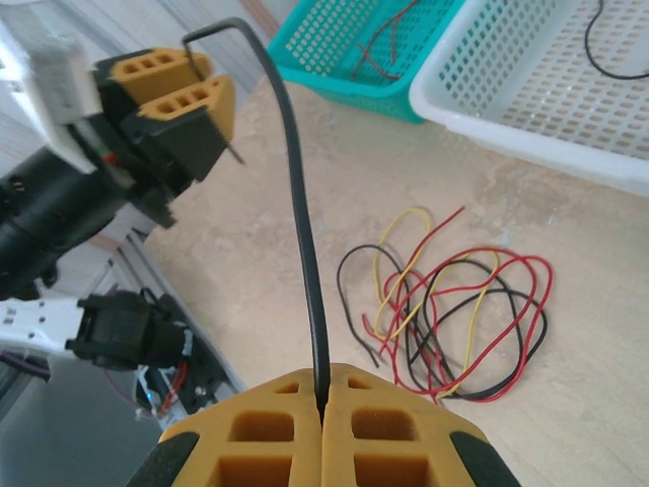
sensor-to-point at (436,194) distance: 17.5 inches
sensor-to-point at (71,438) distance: 24.7 inches
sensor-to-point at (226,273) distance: 22.9 inches
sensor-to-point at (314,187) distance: 21.7 inches
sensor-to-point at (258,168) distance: 25.1 inches
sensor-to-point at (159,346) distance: 19.9 inches
